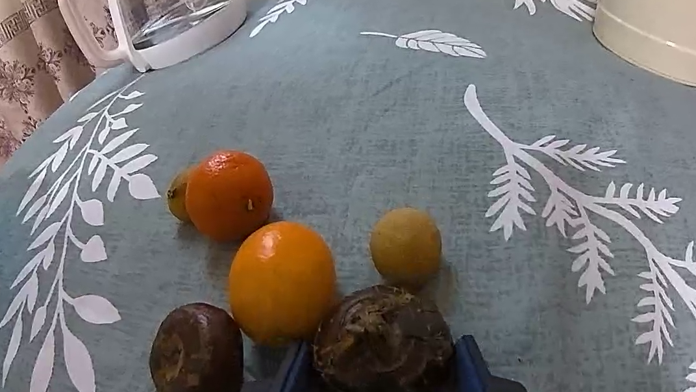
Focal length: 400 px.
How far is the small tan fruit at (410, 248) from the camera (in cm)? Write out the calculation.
Real size ~ 2.5 cm
Endpoints: (369, 248), (441, 248)
Apparent size = 441 - 369 = 72 px
Distance from the camera = focal length * real size / apparent size = 400 * 2.5 / 72 = 13.9 cm
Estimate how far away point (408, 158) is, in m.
0.188
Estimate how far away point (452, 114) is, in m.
0.203
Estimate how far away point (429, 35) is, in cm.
27.4
